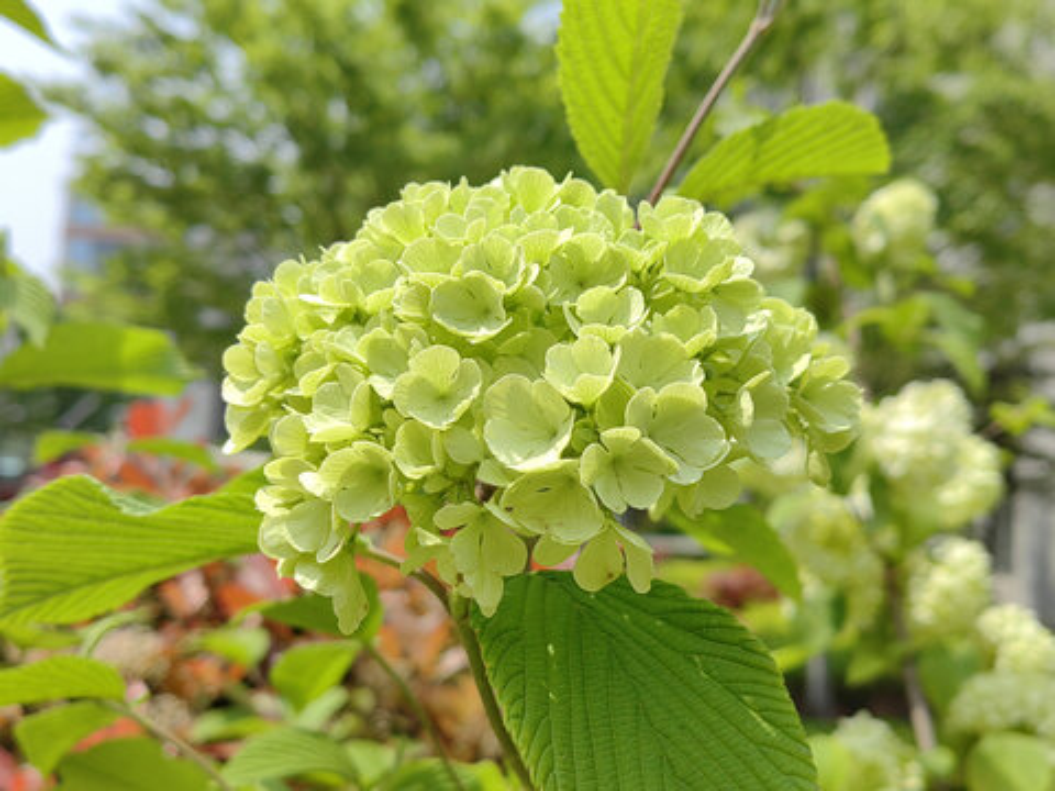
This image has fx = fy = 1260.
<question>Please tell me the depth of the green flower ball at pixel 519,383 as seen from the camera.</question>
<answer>Looking through the camera, the green flower ball at pixel 519,383 is about 19 centimetres away.</answer>
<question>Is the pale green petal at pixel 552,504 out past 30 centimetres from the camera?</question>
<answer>No.</answer>
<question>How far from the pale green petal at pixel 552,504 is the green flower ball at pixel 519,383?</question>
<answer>The direct distance between the green flower ball at pixel 519,383 and the pale green petal at pixel 552,504 works out to 2 centimetres.</answer>
